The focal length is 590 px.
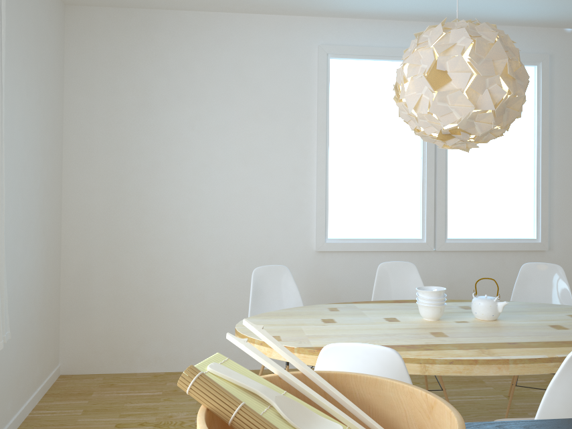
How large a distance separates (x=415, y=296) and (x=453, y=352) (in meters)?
1.48

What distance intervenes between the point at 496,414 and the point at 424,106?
2.13m

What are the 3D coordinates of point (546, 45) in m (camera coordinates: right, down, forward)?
(2.12, -1.37, 4.72)

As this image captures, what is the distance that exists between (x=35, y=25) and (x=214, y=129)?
142cm

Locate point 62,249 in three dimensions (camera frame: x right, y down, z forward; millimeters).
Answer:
(-1630, 256, 4354)

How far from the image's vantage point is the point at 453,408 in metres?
0.88

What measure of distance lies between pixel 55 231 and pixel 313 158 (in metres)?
1.94

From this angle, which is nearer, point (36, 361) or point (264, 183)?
point (36, 361)

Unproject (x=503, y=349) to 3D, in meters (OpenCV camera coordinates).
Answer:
(0.91, 0.56, 2.52)

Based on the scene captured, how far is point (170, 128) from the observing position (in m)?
4.40

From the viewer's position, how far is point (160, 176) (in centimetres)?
441

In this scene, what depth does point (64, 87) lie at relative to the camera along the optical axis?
14.1 ft

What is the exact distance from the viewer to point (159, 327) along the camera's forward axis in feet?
14.7

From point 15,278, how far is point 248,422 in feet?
9.59

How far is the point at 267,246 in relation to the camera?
14.9ft

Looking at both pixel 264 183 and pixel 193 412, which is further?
pixel 264 183

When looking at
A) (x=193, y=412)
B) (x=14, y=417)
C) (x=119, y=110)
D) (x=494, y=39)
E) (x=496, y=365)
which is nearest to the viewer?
(x=496, y=365)

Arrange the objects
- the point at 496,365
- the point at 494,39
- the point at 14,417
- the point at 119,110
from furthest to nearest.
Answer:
the point at 119,110
the point at 14,417
the point at 494,39
the point at 496,365

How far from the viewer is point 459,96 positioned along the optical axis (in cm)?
258

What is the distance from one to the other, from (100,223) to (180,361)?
118cm

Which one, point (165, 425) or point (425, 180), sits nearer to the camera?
point (165, 425)

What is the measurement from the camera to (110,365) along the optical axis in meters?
4.44

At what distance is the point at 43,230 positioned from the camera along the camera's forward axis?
153 inches
